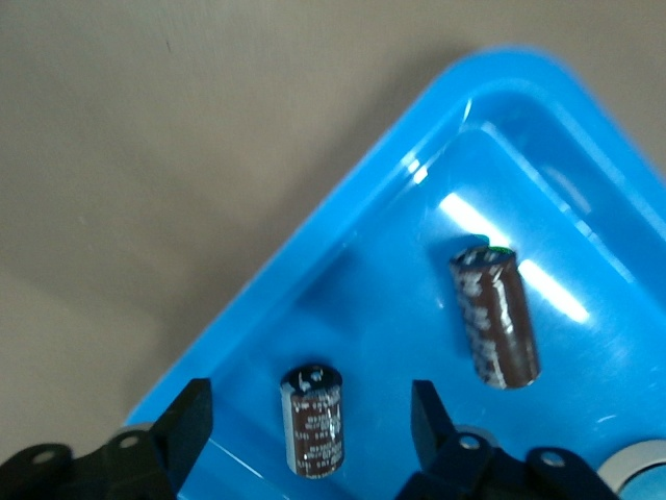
> Estimate the gripper-frame move that brings the fingertips to the dark brown capacitor located at (489, 283). (in inches) Roughly is fine. Use a full sentence.
Your fingertips get to the dark brown capacitor located at (489, 283) if you move the hand 3in to the right, 2in up and 0in forward.
